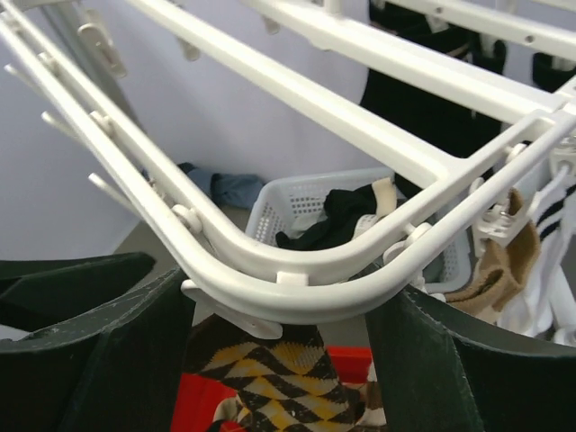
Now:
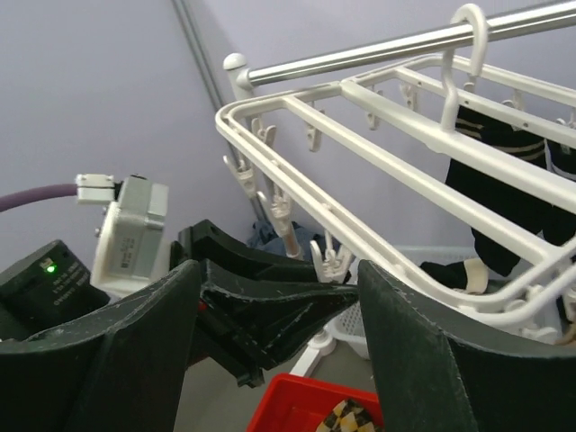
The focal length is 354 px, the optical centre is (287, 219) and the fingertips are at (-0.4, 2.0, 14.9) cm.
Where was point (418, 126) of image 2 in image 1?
[295, 13]
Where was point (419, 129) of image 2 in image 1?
[296, 16]
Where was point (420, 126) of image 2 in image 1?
[298, 13]
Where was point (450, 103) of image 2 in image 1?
out of view
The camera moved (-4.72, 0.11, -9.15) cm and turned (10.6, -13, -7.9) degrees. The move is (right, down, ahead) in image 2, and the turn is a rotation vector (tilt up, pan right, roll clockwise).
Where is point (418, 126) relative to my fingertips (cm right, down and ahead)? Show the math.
Match in image 1: (295, 13)
Lens distortion: small
Without the rotation = (295, 13) rotated by (-10.6, 13, 7.9) degrees = (396, 95)
Disparity in y = 95 - 126 = -31 px
Pixels from centre = 95 - 219 = -124 px
Depth = (focal length × move down - pixels from centre × move ahead) / disparity = (354 × 0.11 - (-124) × (-9.15)) / (-31) = (38.94 - 1134.6) / (-31) = -1095.66 / (-31) = 35.3 cm
Right of the camera = (x - centre x) × depth / focal length = (418 - 287) × 35.3 / 354 = 13.1 cm
Down from the camera = (y - centre y) × depth / focal length = (126 - 219) × 35.3 / 354 = -9.3 cm
Offset = (right, down, depth) - fingertips = (13.1, -9.3, 35.3) - (-0.4, 2.0, 14.9) = (13.5, -11.3, 20.4) cm
If I closed now, would that point be between the fingertips? no
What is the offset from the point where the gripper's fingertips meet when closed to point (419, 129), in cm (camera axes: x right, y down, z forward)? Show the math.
Match in image 1: (296, 16)
Lens distortion: small
Without the rotation = (296, 16) rotated by (-10.6, 13, 7.9) degrees = (397, 98)
Disparity in y = 98 - 129 = -31 px
Pixels from centre = 98 - 219 = -121 px
Depth = (focal length × move down - pixels from centre × move ahead) / disparity = (354 × 0.11 - (-121) × (-9.15)) / (-31) = (38.94 - 1107.15) / (-31) = -1068.21 / (-31) = 34.5 cm
Right of the camera = (x - centre x) × depth / focal length = (419 - 287) × 34.5 / 354 = 12.9 cm
Down from the camera = (y - centre y) × depth / focal length = (129 - 219) × 34.5 / 354 = -8.8 cm
Offset = (right, down, depth) - fingertips = (12.9, -8.8, 34.5) - (-0.4, 2.0, 14.9) = (13.3, -10.8, 19.6) cm
If I closed now, would that point be between the fingertips? no
